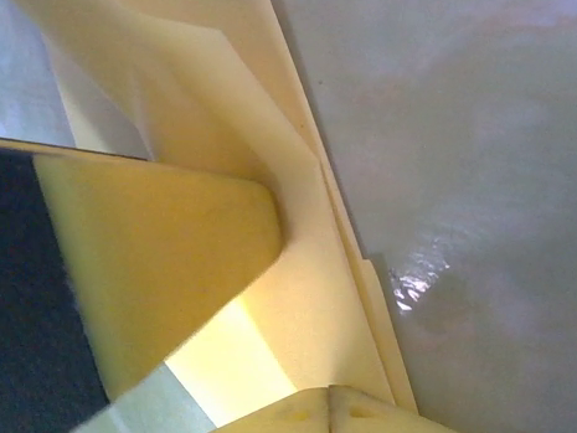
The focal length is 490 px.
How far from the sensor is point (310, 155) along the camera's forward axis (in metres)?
0.084

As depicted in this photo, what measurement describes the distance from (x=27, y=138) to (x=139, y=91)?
0.087 meters

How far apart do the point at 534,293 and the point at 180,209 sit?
52 millimetres

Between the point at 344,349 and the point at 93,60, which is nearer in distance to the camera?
the point at 344,349

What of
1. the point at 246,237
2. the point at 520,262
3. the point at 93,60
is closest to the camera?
the point at 520,262

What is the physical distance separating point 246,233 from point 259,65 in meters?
0.031

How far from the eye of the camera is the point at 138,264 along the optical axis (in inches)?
2.76

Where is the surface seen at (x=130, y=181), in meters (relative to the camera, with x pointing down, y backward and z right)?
(-0.005, -0.070, -0.022)

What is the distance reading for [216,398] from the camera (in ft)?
0.418

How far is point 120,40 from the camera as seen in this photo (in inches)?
4.82

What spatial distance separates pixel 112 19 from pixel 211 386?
97 mm

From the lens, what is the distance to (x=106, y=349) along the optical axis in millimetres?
68

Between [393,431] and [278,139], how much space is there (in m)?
0.053

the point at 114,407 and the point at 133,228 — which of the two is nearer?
the point at 133,228

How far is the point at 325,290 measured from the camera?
3.48 inches

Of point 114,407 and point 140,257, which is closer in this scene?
point 140,257

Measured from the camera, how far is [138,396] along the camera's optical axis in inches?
6.60

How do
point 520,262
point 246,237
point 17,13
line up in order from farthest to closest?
point 17,13 > point 246,237 > point 520,262

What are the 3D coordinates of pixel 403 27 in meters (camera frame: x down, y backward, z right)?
(-0.026, -0.066, 0.016)

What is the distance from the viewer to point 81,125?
150mm

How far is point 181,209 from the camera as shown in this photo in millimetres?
76

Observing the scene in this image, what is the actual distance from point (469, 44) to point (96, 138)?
11.5 cm

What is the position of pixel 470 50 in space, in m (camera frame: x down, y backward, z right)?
(-0.021, -0.060, 0.023)
